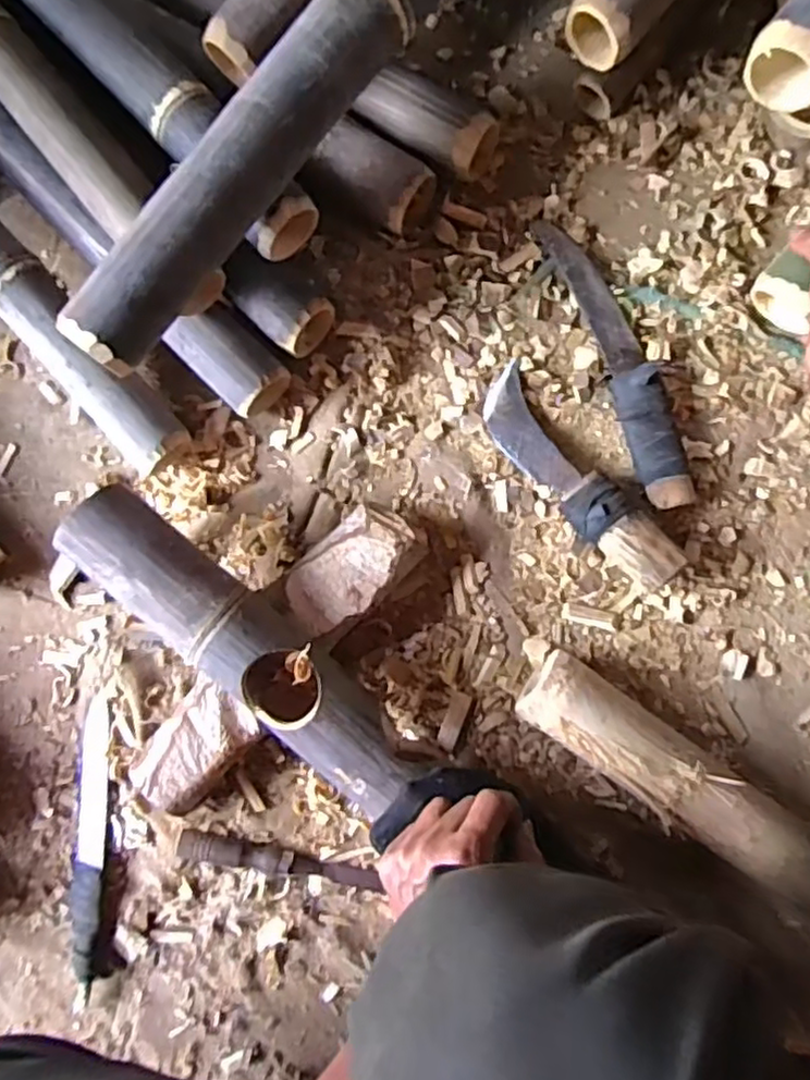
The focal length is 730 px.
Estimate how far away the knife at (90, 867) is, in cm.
70.6
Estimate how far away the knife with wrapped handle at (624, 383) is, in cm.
66.3
